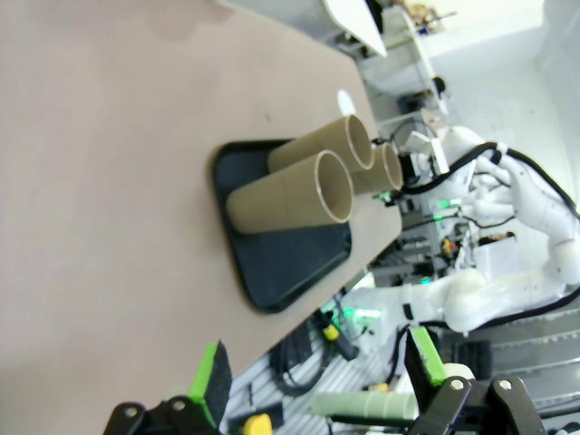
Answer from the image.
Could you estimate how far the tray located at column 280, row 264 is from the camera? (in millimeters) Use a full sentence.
The estimated depth of the tray located at column 280, row 264 from the camera is 519 millimeters.
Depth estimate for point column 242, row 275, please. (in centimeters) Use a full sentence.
The camera sees point column 242, row 275 at a depth of 44.4 centimeters.
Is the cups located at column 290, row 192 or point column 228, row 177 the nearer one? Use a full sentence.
Out of the cups located at column 290, row 192 and point column 228, row 177, closest to the camera is the cups located at column 290, row 192.
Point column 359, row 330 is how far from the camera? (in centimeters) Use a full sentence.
Relative to the camera, point column 359, row 330 sits at a depth of 90.1 centimeters.
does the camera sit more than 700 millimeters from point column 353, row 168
No.
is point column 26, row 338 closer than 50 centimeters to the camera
Yes.
